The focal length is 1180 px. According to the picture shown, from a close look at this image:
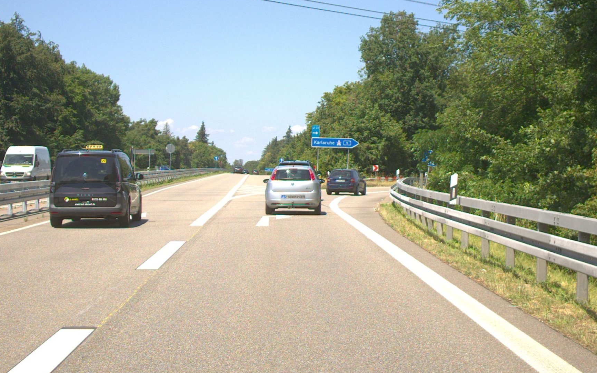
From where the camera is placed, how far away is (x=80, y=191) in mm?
25627

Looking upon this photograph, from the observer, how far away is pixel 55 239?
76.9 ft

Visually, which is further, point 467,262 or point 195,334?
point 467,262

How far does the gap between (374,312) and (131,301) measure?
8.91ft

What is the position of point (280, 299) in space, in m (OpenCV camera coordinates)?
(-0.20, 1.25, 13.14)

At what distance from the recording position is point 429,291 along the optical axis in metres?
14.1

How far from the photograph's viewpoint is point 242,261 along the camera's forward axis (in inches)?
711

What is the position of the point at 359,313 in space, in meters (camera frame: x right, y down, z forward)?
(0.62, 1.28, 12.03)

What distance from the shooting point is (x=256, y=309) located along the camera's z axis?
40.4 feet

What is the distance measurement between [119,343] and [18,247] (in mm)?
11672

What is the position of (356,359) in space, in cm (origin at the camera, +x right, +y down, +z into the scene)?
(45, 133, 916)

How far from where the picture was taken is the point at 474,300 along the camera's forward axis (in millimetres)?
13196

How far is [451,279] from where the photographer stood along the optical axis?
15.6 metres

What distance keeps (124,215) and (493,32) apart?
568 inches

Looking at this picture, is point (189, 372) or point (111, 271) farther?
point (111, 271)

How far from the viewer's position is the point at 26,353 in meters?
9.46

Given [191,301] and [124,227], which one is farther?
[124,227]

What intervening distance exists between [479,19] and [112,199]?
481 inches

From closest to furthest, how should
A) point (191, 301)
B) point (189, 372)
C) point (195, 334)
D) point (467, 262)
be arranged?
point (189, 372) → point (195, 334) → point (191, 301) → point (467, 262)

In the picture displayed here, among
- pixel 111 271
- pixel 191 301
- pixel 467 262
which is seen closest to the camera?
pixel 191 301

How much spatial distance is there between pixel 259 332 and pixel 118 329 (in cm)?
132

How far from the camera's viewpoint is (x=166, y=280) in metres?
15.3

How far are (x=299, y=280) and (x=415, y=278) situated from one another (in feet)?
5.20
